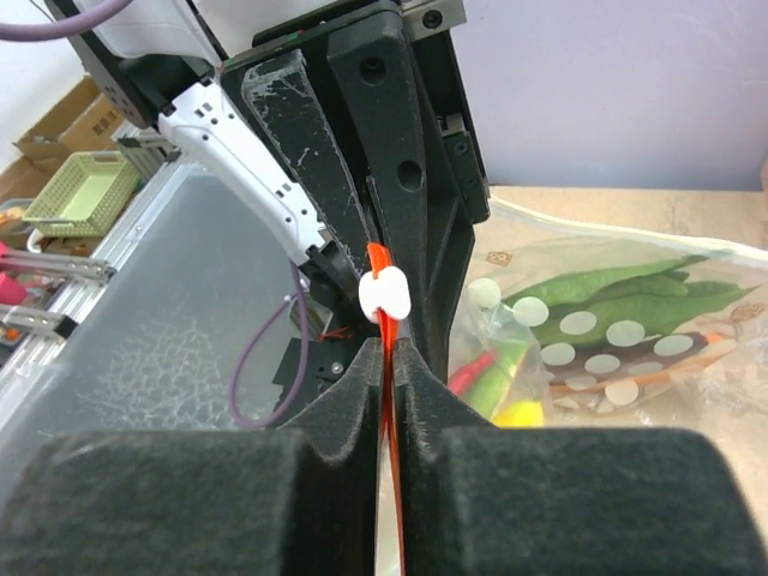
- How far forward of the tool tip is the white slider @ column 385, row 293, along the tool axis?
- The white slider @ column 385, row 293: 9 mm.
